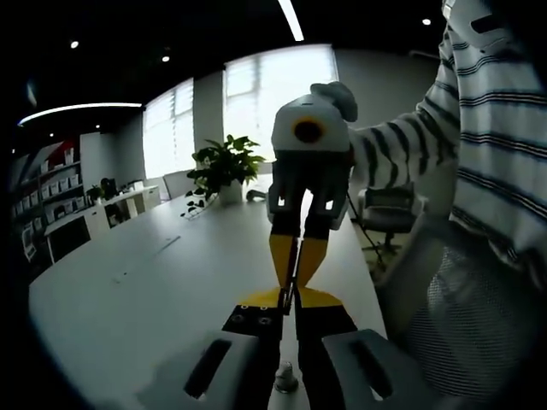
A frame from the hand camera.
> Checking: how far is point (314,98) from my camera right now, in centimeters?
14.6 cm
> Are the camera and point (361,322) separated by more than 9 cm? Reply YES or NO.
YES
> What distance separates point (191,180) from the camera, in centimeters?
169.6 cm
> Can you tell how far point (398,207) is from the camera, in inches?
61.6 in
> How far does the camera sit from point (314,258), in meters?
0.138 m
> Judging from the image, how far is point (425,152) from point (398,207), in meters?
1.594 m
